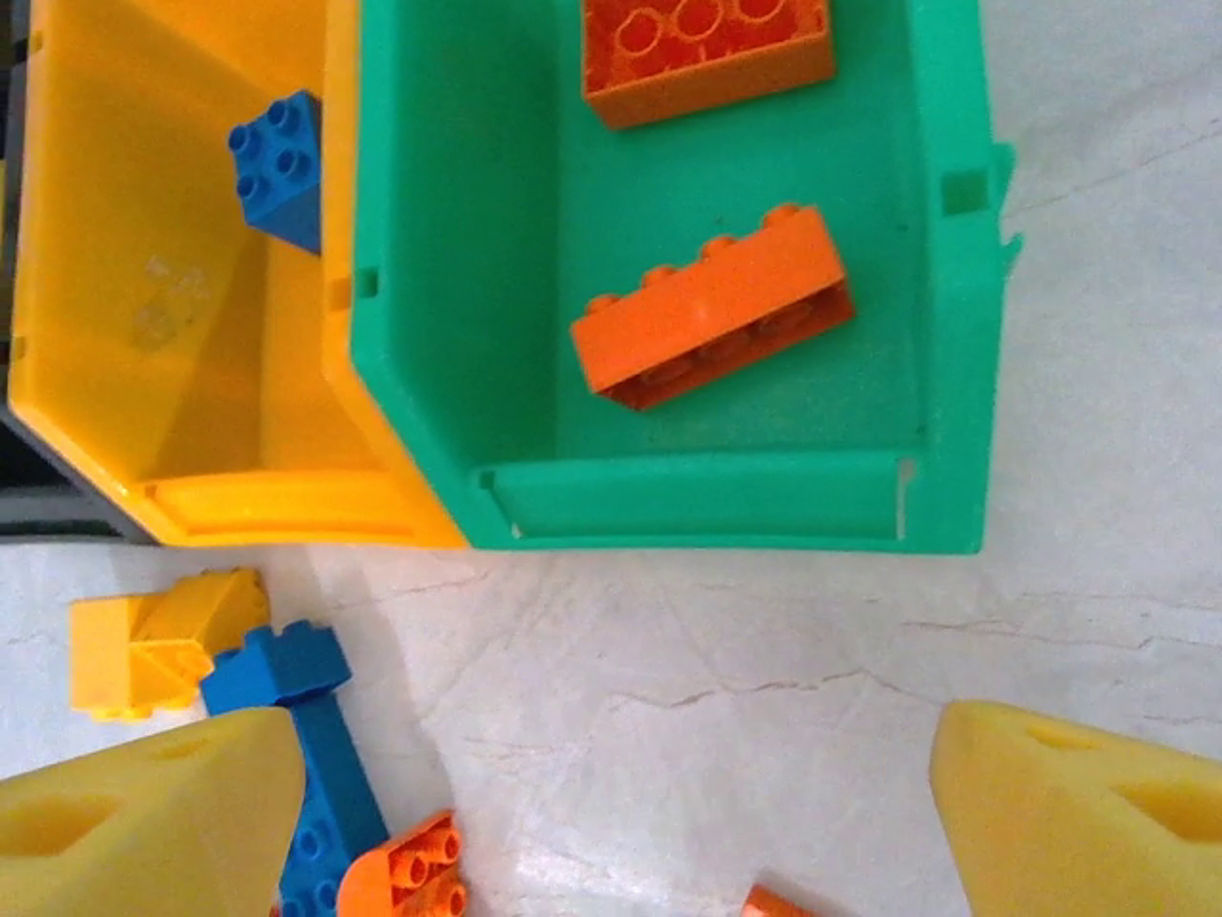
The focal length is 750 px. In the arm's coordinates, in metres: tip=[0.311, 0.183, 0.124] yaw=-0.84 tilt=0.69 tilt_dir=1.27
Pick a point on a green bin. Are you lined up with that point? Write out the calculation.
Green bin: at (955, 287)
Going straight down, the gripper lands at: (780, 641)
Offset right in the image ≈ 0.043 m
Offset up in the image ≈ 0.063 m
Image right, in the arm's axes = (cos(yaw), sin(yaw)) = (cos(-0.84), sin(-0.84)) = (0.667, -0.745)
Image up, in the arm's axes = (-sin(yaw), cos(yaw)) = (0.745, 0.667)
Move = offset right × image right + offset up × image up = 0.043 × (0.667, -0.745) + 0.063 × (0.745, 0.667) = (0.076, 0.010) m
Target = tip + move = (0.311, 0.183) + (0.076, 0.010) = (0.387, 0.193) m
Distance to move = √(0.076² + 0.010²) = 0.077 m
Lined up (within 0.02 m)? 0.077 ≥ 0.02, so no
